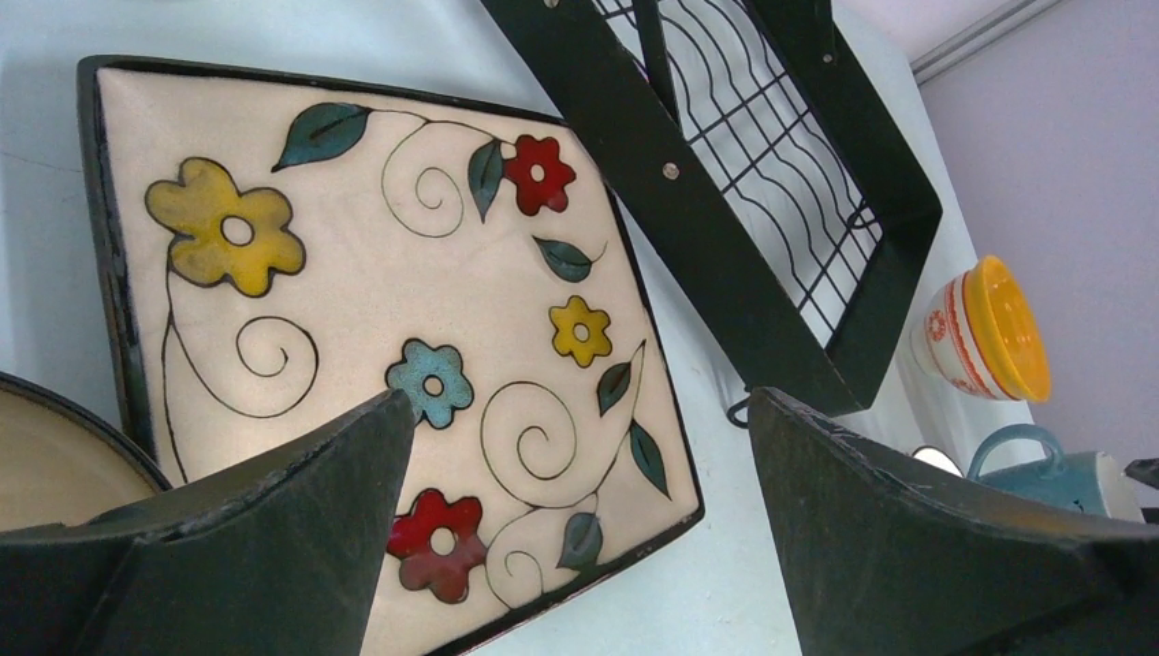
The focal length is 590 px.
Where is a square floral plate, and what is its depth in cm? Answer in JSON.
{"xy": [364, 238], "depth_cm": 22.7}
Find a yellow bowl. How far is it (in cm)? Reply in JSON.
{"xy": [999, 315], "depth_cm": 49.1}
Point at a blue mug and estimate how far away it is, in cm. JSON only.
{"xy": [1076, 481], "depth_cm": 39.4}
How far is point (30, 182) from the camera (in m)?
0.177
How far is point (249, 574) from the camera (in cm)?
7.8
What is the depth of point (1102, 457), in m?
0.408
